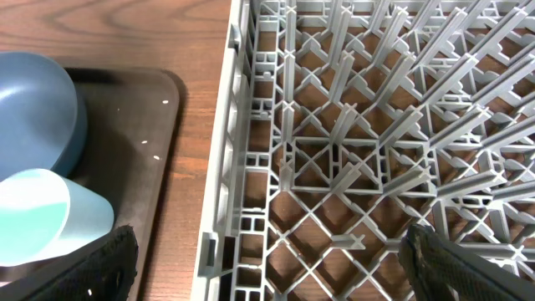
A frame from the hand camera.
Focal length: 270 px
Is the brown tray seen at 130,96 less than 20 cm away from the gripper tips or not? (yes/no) no
